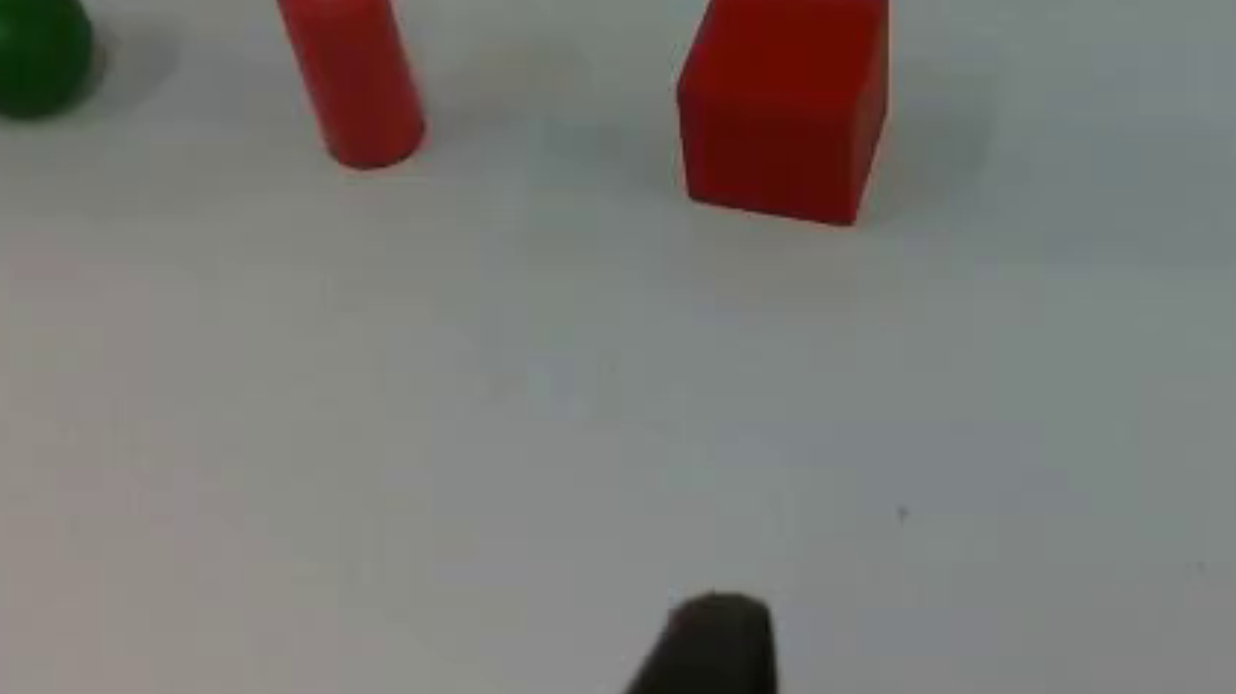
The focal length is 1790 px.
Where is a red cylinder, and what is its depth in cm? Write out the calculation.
Location: (336, 7)
Endpoints: (304, 74), (402, 41)
Span in the image = sqrt((402 - 304)^2 + (74 - 41)^2) = 103 px
True span ≈ 2.8 cm
Depth = focal length * true span / span in the image = 1790 * 2.8 / 103 = 48.7 cm
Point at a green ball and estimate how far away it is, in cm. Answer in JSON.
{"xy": [10, 36], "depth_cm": 51.0}
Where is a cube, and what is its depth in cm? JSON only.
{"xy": [787, 66], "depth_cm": 47.9}
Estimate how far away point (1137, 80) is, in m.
0.541
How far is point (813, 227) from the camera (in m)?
0.506
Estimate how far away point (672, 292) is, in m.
0.492
